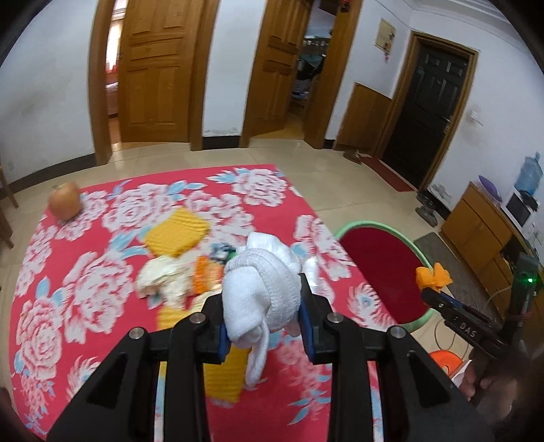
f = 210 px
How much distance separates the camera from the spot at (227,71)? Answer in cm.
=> 130 centimetres.
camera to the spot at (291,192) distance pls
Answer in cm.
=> 41 centimetres.
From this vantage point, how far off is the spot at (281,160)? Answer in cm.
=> 180 centimetres.
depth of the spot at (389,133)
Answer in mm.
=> 2302 millimetres.
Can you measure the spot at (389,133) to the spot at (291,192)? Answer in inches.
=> 108 inches.
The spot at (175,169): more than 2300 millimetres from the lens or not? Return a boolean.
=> False
